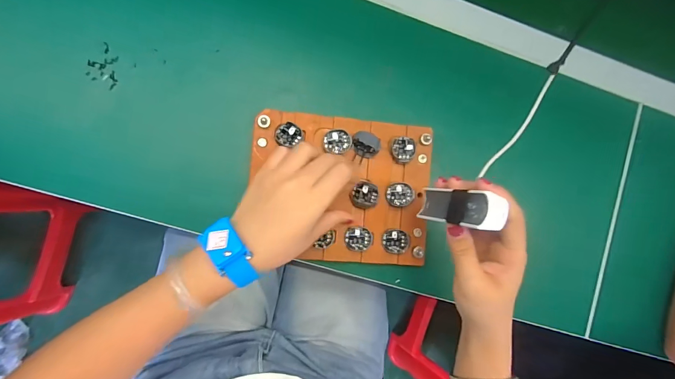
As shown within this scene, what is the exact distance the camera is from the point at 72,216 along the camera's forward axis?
0.837 metres

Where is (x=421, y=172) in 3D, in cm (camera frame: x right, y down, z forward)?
(9.0, -1.8, 38.9)

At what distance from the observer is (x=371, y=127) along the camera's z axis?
38.5 centimetres

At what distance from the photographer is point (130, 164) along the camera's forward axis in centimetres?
37.5

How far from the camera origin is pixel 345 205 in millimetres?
378

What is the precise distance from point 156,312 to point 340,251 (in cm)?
17.5

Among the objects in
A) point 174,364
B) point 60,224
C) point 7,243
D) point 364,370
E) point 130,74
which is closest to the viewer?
point 130,74

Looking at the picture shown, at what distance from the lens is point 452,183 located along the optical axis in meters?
0.289

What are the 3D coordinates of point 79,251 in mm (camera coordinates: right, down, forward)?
(-701, 170, 982)

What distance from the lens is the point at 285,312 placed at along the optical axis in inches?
20.60

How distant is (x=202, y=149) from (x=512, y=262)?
336mm

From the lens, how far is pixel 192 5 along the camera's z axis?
37.4cm

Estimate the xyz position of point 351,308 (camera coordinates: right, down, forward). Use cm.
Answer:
(2.0, 16.6, 50.3)

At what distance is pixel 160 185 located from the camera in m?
0.395

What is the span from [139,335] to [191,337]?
206mm

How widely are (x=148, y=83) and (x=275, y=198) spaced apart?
20.1 cm

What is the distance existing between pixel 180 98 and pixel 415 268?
31.5 centimetres

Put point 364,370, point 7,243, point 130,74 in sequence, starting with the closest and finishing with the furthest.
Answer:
point 130,74
point 364,370
point 7,243

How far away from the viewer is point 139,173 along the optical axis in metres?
0.382

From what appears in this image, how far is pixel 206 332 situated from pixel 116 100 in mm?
301

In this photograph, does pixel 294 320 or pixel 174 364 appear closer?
pixel 174 364

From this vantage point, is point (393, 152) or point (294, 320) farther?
point (294, 320)

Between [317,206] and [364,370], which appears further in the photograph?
[364,370]
